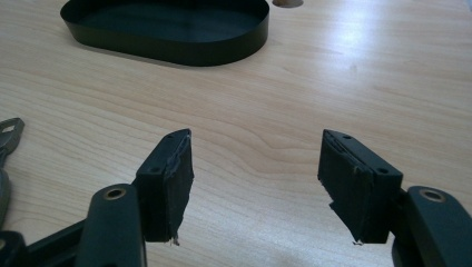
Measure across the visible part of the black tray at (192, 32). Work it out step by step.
Actual span ≈ 25.5 cm
Edges: (71, 32), (266, 32)
Span in the image = 266 - 71 = 195 px
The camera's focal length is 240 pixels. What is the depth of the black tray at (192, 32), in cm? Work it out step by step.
Depth = focal length × actual span / span in the image = 240 × 25.5 / 195 = 31.4 cm
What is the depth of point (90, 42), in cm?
31.5
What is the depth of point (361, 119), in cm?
21.2
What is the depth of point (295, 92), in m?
0.239
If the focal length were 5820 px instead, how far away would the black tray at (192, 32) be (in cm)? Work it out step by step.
Depth = focal length × actual span / span in the image = 5820 × 25.5 / 195 = 761.1 cm
